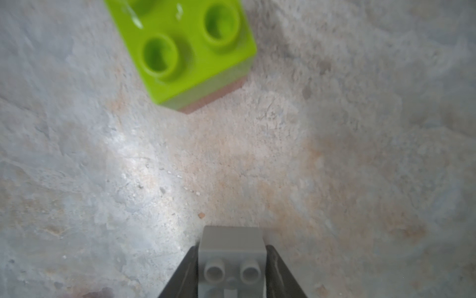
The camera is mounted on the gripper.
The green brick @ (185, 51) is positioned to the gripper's left.
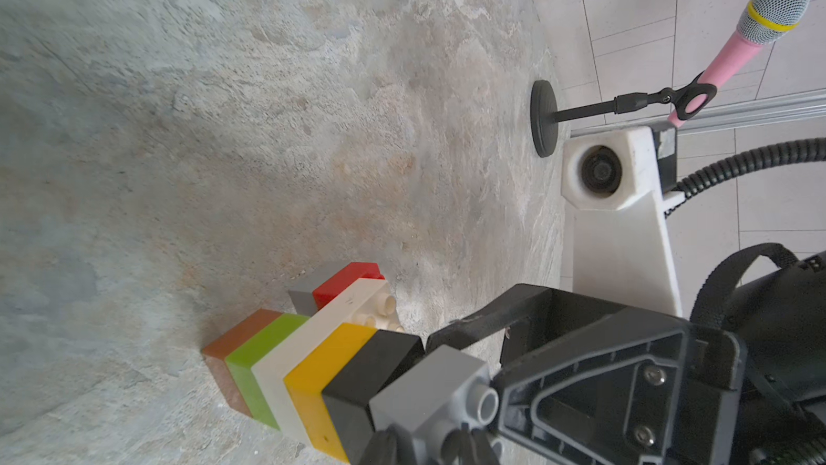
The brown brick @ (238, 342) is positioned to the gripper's left.
